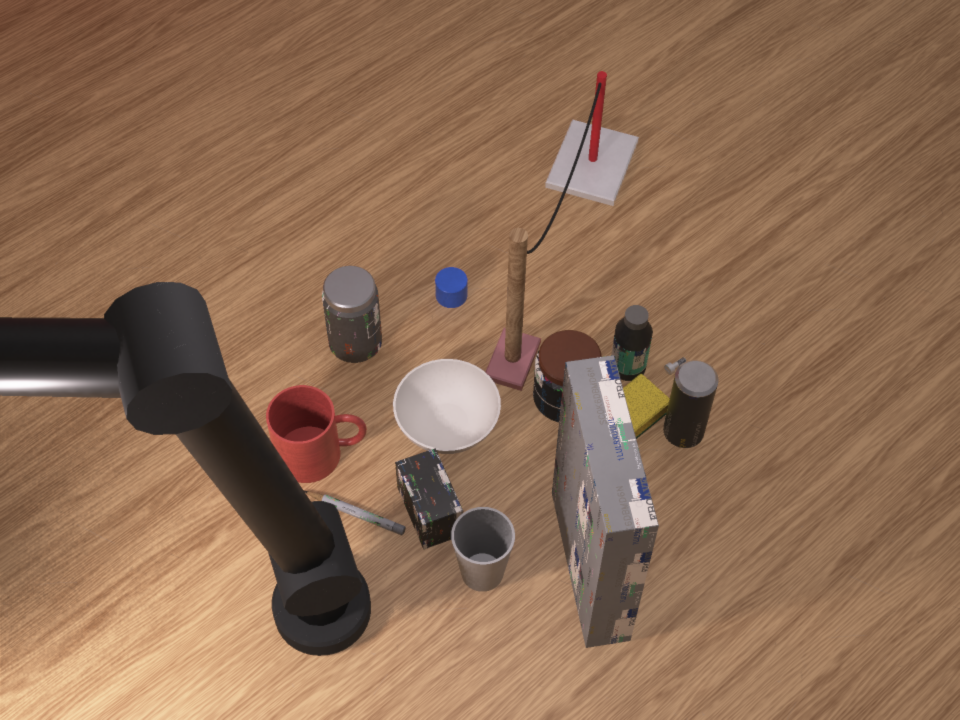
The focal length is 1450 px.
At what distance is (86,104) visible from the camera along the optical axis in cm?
217.3

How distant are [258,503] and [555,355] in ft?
1.756

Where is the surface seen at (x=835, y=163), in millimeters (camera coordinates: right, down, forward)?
(521, -288, 2120)

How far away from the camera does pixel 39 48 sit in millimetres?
2236

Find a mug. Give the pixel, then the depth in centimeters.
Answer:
(304, 423), 185.8 centimeters

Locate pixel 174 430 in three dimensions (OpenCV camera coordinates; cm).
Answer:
(-25.8, 6.0, 122.1)

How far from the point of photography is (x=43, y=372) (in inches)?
47.45

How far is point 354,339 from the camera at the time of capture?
6.137 ft

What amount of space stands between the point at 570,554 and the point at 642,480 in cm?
27.1

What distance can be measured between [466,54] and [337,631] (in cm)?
97.5

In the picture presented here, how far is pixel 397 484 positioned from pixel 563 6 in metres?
0.896

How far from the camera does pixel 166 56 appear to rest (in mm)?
2229

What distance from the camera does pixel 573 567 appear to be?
171.7 cm

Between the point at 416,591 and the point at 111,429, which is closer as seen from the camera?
the point at 416,591

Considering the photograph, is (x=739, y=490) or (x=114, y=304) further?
(x=739, y=490)

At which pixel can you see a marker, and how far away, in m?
[360,513], 1.789 m

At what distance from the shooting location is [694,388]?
1748 millimetres

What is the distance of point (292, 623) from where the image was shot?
1.685 meters
